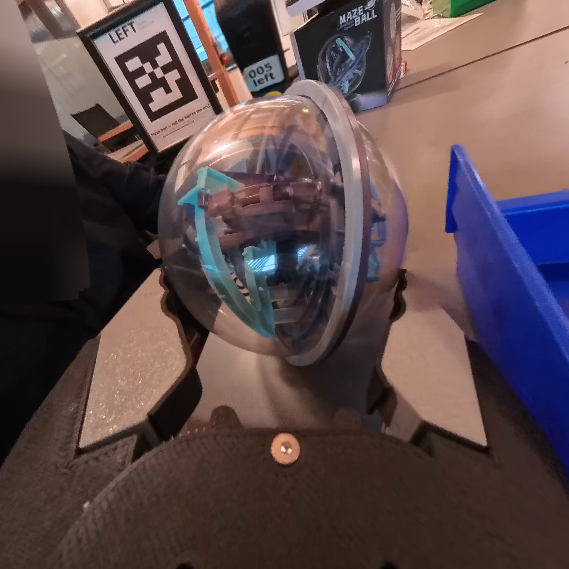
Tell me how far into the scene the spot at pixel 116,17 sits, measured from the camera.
About 0.584 metres from the camera.
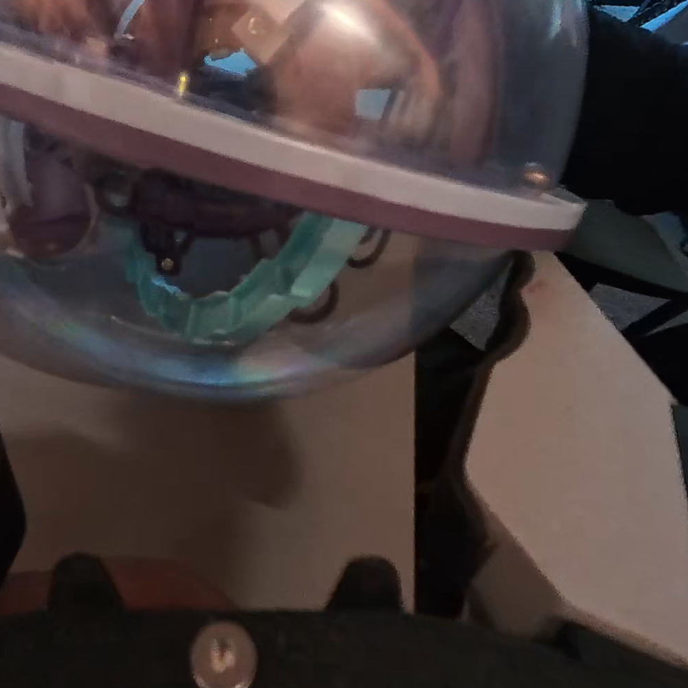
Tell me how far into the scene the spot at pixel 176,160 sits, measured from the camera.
About 0.060 metres from the camera.
